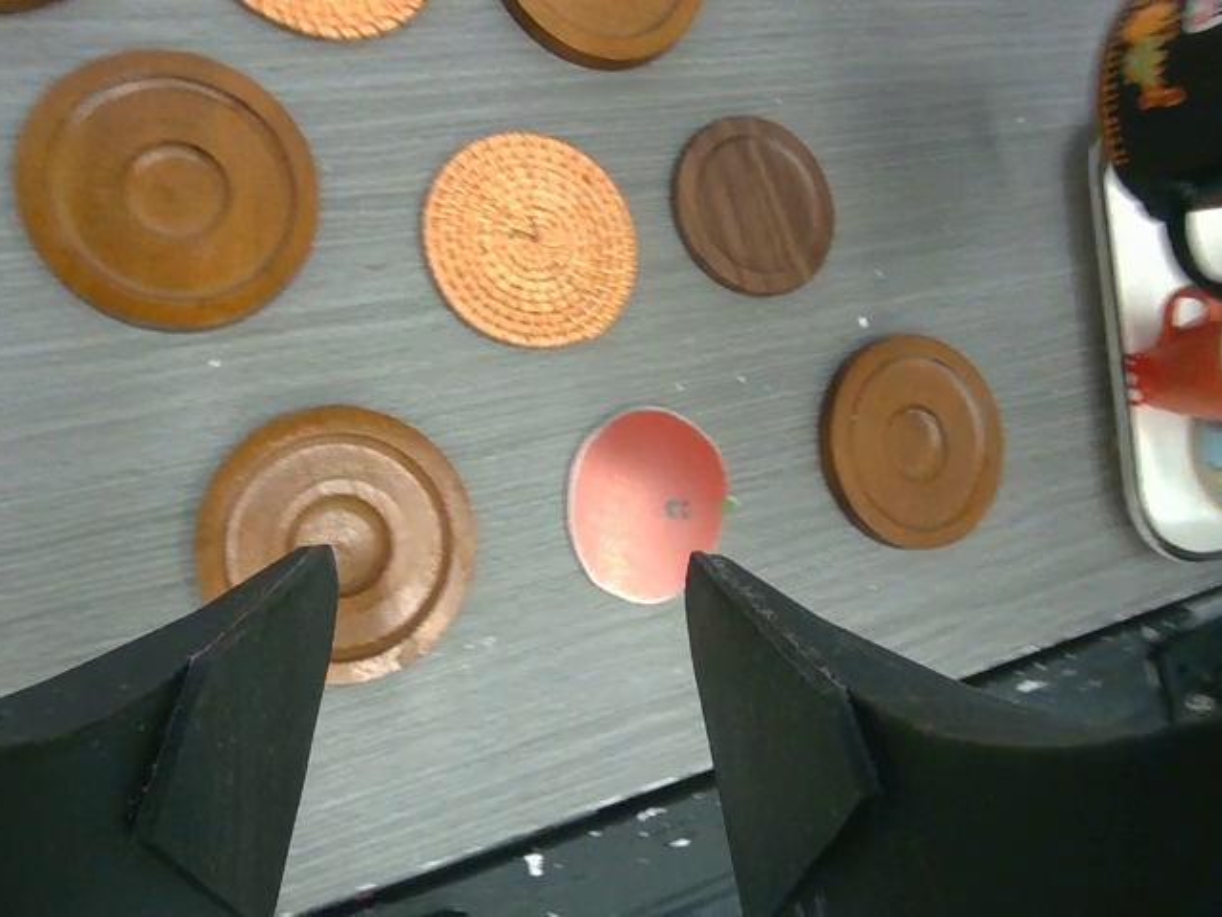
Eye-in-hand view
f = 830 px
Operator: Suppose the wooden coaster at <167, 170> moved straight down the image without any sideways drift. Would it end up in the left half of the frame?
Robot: yes
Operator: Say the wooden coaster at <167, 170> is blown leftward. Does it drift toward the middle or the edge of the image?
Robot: the edge
